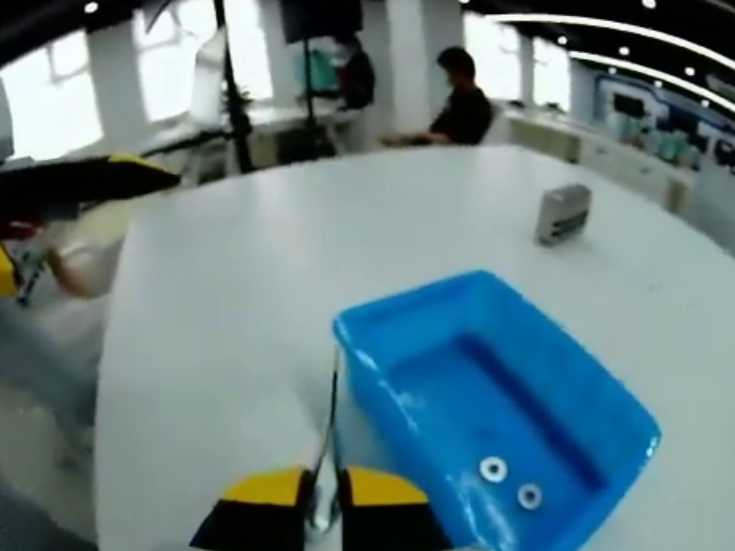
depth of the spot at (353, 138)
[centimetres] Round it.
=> 218 cm
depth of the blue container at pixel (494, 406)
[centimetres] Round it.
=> 19 cm
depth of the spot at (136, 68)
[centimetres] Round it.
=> 265 cm
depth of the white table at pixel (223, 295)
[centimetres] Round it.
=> 30 cm
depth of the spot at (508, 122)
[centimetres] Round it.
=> 268 cm
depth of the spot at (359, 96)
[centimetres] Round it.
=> 214 cm
